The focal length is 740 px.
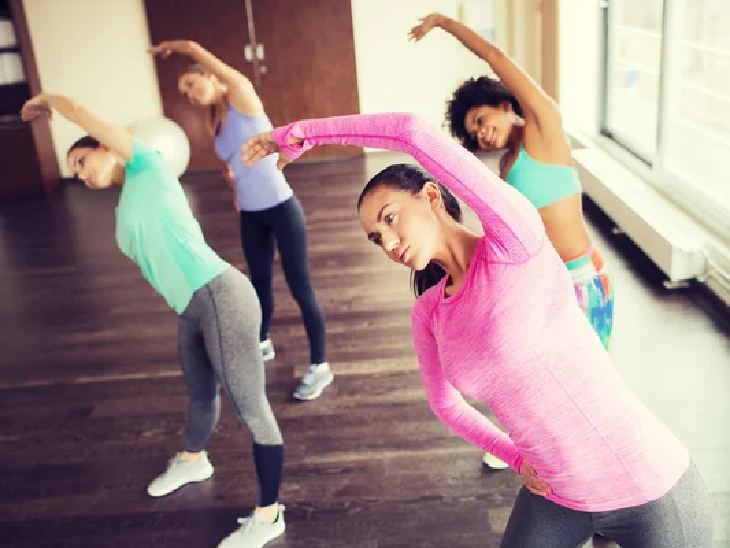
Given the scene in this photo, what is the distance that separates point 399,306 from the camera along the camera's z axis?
157 inches

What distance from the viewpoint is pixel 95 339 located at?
395 centimetres

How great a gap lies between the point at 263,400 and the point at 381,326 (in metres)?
1.59

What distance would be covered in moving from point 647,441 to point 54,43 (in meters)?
7.18

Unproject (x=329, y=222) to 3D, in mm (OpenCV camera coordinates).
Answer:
(-262, -377, 5462)

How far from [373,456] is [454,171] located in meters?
1.78

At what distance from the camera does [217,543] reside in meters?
2.40

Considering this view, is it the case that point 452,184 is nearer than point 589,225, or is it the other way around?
point 452,184

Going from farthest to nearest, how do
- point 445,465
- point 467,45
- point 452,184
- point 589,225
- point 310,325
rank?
point 589,225 → point 310,325 → point 445,465 → point 467,45 → point 452,184

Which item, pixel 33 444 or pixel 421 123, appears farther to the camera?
pixel 33 444

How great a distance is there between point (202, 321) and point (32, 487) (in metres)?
1.17

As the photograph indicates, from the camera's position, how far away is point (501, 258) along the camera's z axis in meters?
1.19

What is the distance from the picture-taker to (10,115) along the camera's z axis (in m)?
7.07

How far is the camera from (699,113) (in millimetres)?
5105

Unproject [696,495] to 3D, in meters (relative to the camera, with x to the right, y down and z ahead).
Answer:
(0.58, 0.39, 1.32)

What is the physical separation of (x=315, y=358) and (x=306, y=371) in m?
0.18

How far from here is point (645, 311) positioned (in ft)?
12.0

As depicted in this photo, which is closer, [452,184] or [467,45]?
[452,184]

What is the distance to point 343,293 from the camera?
4.21 m

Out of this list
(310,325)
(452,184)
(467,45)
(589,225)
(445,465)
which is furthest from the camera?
(589,225)

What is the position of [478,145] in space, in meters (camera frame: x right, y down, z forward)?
(0.34, -0.39, 2.26)

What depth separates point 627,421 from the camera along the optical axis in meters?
1.28

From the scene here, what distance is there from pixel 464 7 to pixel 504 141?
17.1 ft
